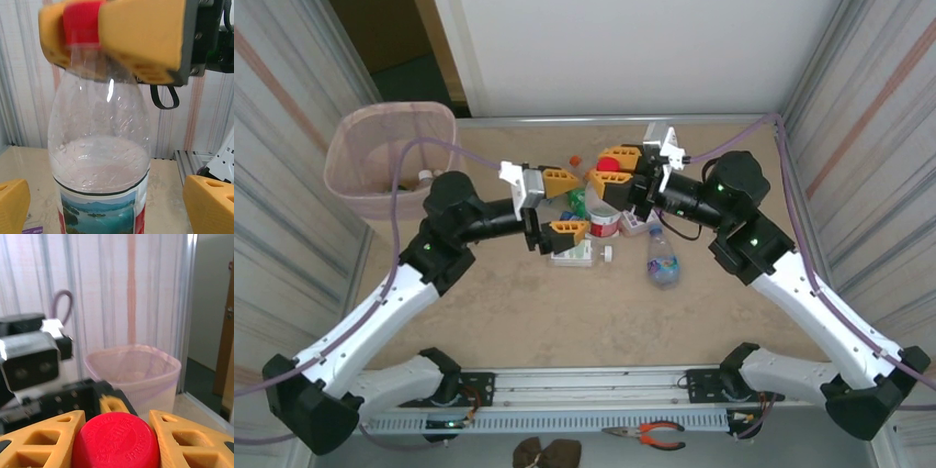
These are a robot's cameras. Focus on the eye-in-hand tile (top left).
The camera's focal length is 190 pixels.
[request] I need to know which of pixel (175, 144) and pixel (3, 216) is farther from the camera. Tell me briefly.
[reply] Pixel (175, 144).
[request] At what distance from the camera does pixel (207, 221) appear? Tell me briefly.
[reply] The camera is 7.7 cm from pixel (207, 221).
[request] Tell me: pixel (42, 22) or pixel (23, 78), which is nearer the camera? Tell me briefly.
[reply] Closer: pixel (42, 22)
